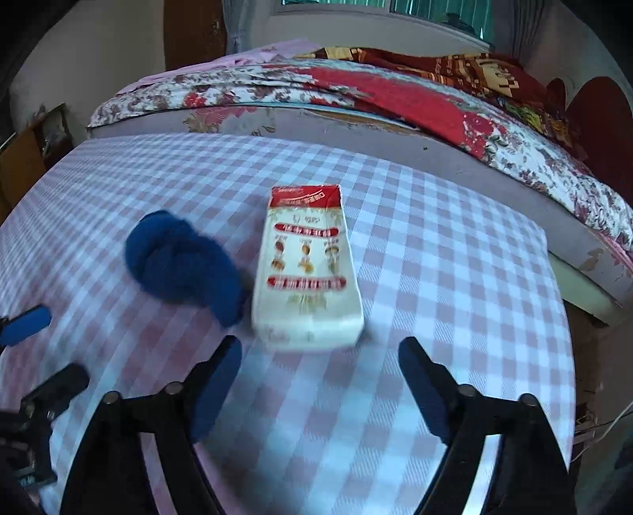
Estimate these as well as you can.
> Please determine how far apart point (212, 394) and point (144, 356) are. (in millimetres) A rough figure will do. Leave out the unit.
80
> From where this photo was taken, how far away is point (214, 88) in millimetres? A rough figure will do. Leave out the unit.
321
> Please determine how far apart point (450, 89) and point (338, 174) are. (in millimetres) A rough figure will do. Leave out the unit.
654
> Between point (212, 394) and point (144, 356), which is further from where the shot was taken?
point (144, 356)
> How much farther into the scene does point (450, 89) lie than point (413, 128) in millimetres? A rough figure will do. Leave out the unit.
221
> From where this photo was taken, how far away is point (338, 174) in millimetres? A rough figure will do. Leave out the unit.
240
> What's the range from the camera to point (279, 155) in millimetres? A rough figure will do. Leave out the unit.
264
